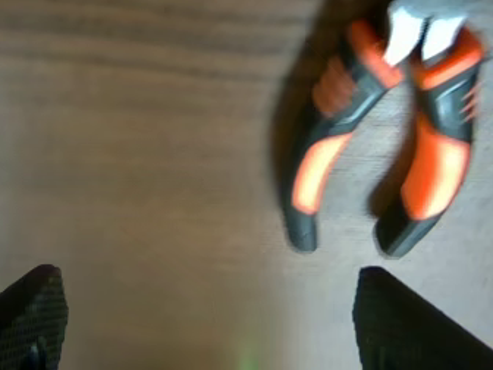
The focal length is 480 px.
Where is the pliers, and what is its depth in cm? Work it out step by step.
Location: (432, 41)
Opposite edges: (342, 39), (479, 66)
Apparent size = √((479 - 342)² + (66 - 39)²) = 140 px
Actual size ≈ 3.4 cm
Depth = focal length · actual size / apparent size = 480 · 3.4 / 140 = 11.7 cm
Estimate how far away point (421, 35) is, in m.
0.12
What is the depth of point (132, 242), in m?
0.21
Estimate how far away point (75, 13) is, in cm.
13.7
